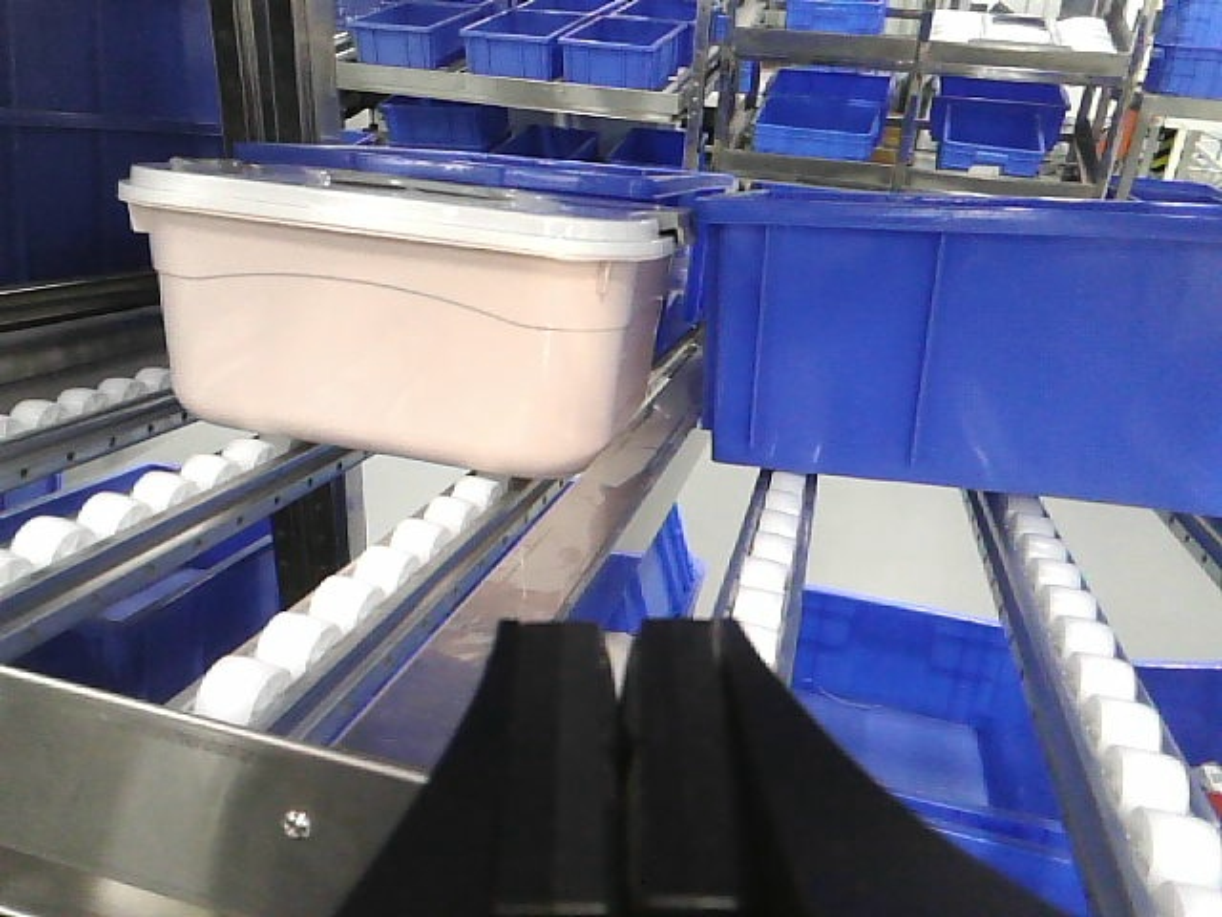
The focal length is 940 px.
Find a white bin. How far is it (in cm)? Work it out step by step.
Position in the image: (401, 316)
Edges: (159, 284), (653, 351)
Apparent span = sqrt((653 - 159)^2 + (351 - 284)^2) = 499 px
Real span: about 28.9 cm
Distance from the camera = focal length * real span / apparent span = 940 * 28.9 / 499 = 54.4 cm
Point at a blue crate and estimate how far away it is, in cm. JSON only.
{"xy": [955, 335], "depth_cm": 55.6}
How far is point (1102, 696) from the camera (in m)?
0.379
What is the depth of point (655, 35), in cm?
266.1
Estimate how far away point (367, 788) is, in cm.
25.6
